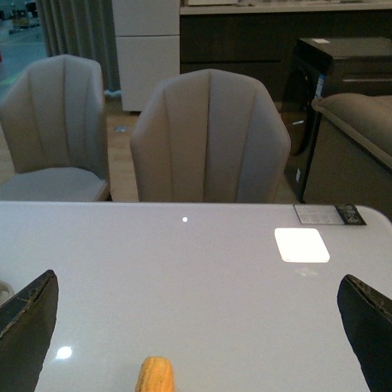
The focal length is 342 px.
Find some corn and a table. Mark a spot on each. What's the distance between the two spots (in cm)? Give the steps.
Corn: pixel (154, 385), depth ≈ 37.2 cm
Table: pixel (195, 257), depth ≈ 64.3 cm
Gap across the image ≈ 12.2 cm
Depth gap = 64.3 - 37.2 = 27.1 cm
Total distance = √(gap across the image² + depth gap²) = √(12.2² + 27.1²) = 29.7 cm
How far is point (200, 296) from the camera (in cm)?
56.0
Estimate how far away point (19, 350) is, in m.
0.08
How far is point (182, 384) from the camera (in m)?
0.42
